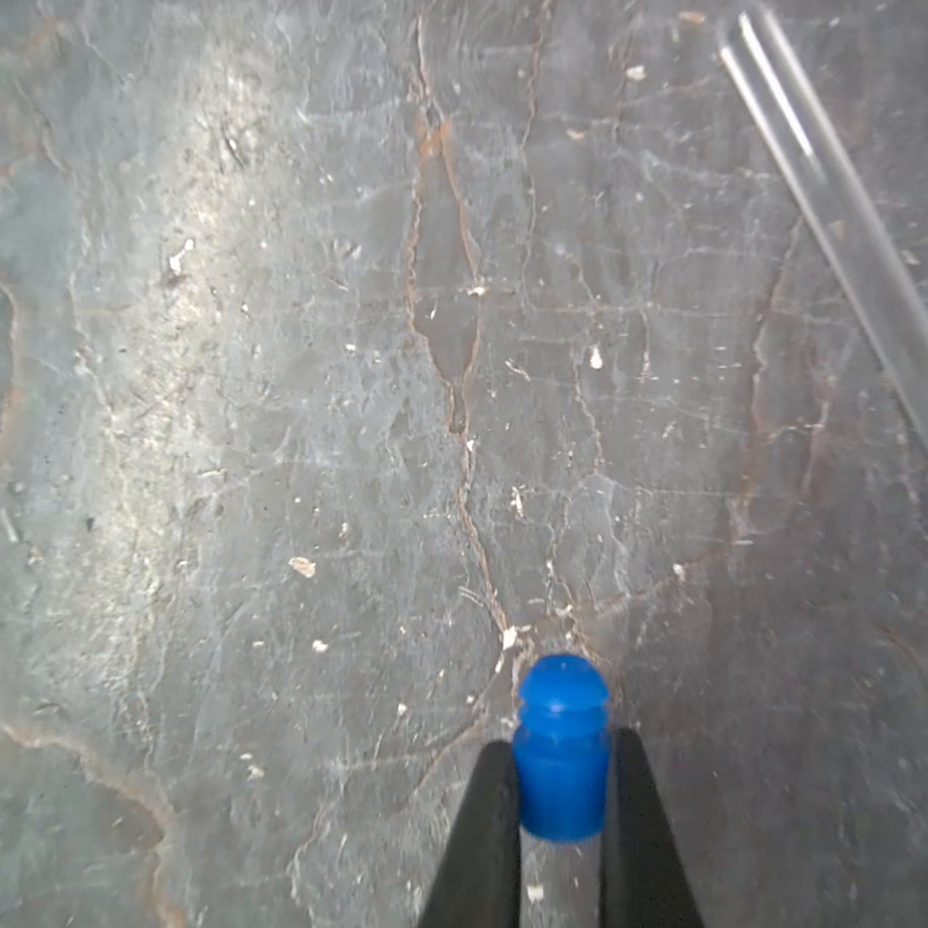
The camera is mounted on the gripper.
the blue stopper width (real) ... 15 mm
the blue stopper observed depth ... 92 mm
